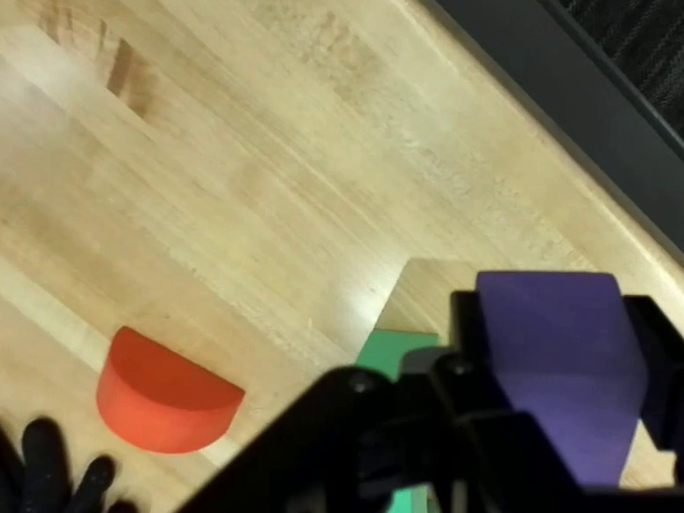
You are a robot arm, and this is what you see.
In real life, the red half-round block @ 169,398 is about 0.07 meters long.
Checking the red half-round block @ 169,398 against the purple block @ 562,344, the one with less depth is the purple block.
